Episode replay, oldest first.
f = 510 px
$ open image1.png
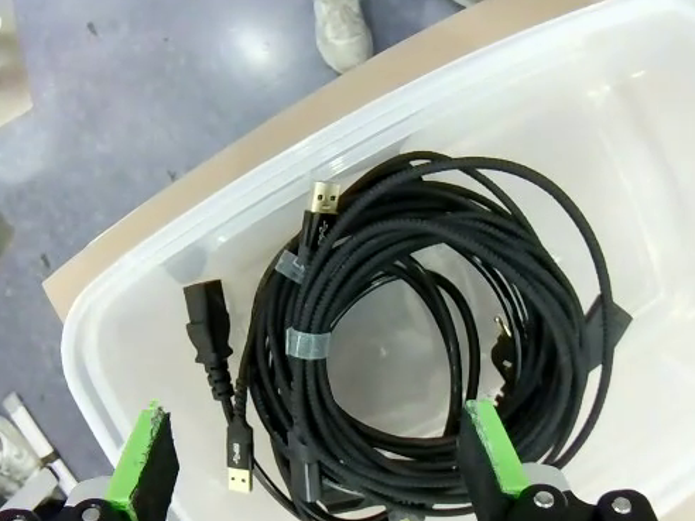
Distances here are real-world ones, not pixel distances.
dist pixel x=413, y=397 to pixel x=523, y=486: 19 cm
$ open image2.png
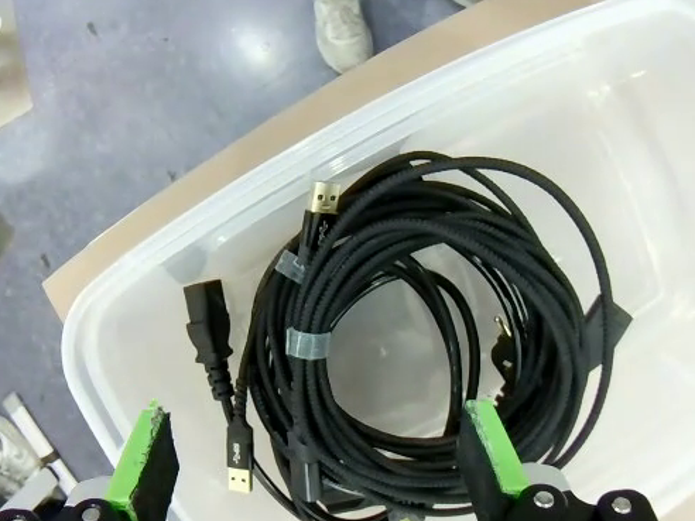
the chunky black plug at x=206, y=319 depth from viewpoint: 25 cm
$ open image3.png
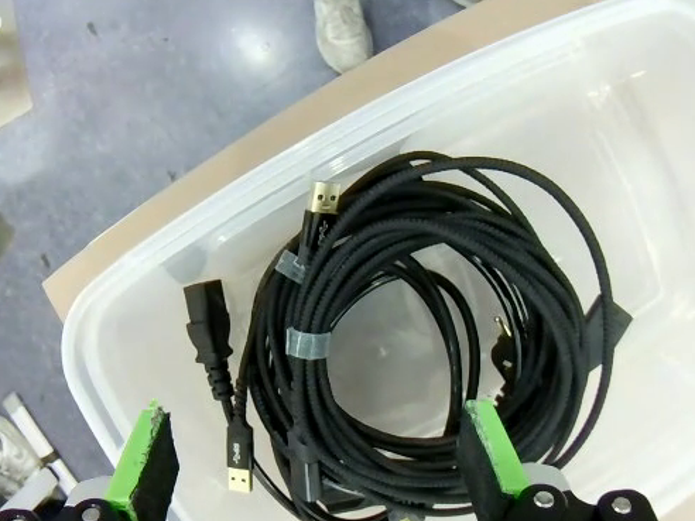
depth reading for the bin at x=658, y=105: 24 cm
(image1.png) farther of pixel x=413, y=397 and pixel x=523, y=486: Pixel x=413, y=397
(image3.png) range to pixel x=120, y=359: 20 cm
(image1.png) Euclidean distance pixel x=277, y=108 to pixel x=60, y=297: 92 cm
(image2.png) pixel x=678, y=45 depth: 19 cm
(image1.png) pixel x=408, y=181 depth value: 23 cm
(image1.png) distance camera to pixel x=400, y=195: 23 cm
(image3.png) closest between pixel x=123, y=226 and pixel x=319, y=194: Pixel x=319, y=194
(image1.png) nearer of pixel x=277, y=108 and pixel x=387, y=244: Pixel x=387, y=244
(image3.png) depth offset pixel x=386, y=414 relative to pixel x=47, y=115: -84 cm
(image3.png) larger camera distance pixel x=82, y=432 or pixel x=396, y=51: Pixel x=82, y=432
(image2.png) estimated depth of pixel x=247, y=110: 113 cm
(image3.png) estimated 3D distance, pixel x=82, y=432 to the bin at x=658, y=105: 145 cm
